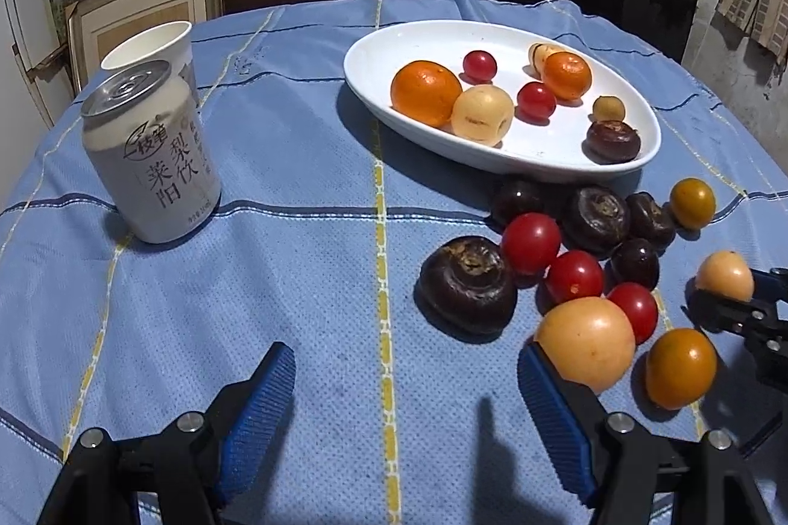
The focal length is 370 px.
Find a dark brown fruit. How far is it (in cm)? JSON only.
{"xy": [465, 279], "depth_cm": 15.4}
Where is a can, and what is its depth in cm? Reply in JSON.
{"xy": [144, 144], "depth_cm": 13.3}
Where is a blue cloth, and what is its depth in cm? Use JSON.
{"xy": [164, 326], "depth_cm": 15.2}
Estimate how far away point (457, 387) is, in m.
0.148
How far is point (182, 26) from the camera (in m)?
0.198
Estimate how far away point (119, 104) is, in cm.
12.0
